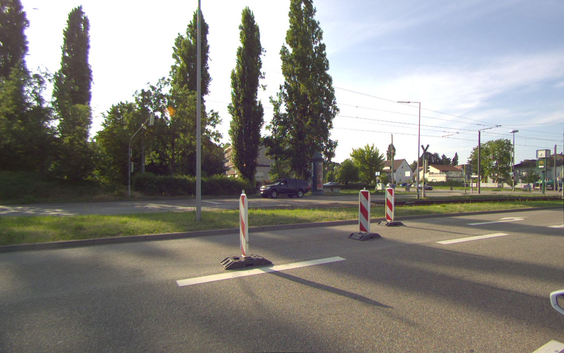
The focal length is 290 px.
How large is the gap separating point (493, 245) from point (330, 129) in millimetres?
41060

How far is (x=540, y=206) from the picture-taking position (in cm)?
1576

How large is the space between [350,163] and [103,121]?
153 feet

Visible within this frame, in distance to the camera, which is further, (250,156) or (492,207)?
(250,156)

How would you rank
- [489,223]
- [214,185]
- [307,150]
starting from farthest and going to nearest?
[307,150], [214,185], [489,223]

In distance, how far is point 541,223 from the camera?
32.6 ft

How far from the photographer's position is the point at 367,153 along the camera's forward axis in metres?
66.7

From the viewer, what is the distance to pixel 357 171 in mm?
69401

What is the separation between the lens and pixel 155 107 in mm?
23918

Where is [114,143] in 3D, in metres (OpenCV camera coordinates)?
(-27.08, -5.41, 46.22)

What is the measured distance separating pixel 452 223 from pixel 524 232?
6.01 ft

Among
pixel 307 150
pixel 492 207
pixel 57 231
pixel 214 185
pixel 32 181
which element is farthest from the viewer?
pixel 307 150

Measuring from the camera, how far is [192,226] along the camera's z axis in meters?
7.52

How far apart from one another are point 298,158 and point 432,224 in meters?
31.8

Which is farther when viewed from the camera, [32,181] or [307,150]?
[307,150]

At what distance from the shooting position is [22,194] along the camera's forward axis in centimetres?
2025

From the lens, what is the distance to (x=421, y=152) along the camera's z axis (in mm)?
26251

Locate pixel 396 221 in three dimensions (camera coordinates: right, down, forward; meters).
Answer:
(3.74, 1.35, 9.63)

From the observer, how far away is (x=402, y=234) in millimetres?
7506

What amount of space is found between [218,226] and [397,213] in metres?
6.98

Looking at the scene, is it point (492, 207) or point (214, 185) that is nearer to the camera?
point (492, 207)

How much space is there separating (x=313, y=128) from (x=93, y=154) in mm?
26228

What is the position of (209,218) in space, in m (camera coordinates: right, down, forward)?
(-2.23, 1.13, 8.64)
